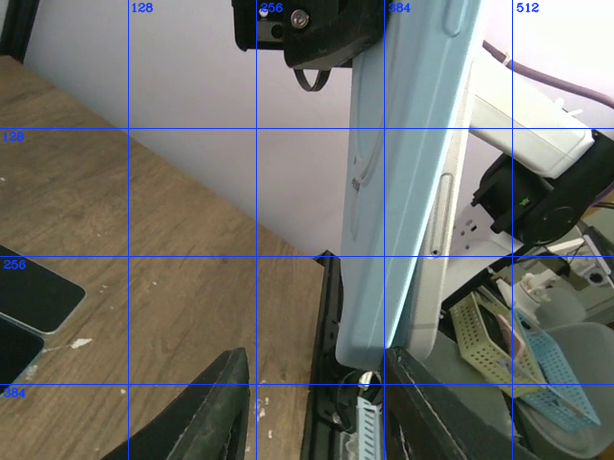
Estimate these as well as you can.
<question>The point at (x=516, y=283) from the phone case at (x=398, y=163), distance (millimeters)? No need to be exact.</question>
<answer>1539 millimeters</answer>
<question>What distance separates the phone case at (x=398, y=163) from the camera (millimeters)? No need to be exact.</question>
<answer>79 millimeters</answer>
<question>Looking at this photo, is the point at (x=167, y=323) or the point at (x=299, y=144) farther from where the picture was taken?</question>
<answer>the point at (x=299, y=144)</answer>
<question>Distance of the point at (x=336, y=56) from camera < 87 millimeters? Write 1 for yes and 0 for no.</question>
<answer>0</answer>
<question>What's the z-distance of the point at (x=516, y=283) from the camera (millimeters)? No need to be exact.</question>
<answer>1405 millimeters</answer>
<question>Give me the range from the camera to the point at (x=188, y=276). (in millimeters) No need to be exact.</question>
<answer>556 millimeters</answer>
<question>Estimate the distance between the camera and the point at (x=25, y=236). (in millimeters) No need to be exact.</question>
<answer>443 millimeters</answer>
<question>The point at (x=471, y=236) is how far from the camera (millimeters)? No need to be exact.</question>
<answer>435 millimeters</answer>
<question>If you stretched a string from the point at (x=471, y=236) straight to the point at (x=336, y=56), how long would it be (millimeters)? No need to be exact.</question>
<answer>363 millimeters</answer>
